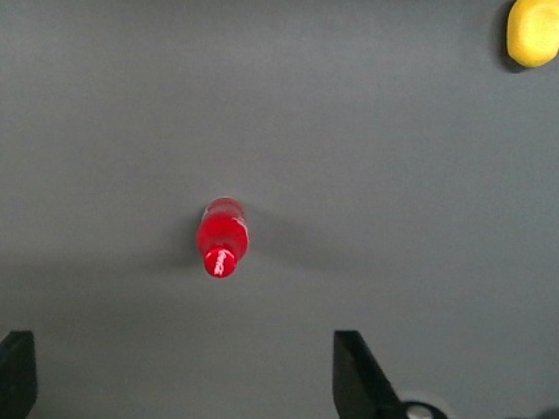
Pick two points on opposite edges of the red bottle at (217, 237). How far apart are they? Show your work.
Actual size ≈ 5.0 cm
Opposite edges: (196, 237), (249, 237)
Size in the image = 249 − 196 = 53 px
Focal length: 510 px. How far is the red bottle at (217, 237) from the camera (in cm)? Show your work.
Distance from the camera = focal length × actual size ÷ size in the image = 510 × 5.0 ÷ 53 = 48.1 cm
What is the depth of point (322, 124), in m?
0.594
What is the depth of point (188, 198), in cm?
61.0
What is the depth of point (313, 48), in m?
0.586
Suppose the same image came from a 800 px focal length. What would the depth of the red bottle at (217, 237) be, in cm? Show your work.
Distance from the camera = focal length × actual size ÷ size in the image = 800 × 5.0 ÷ 53 = 75.5 cm
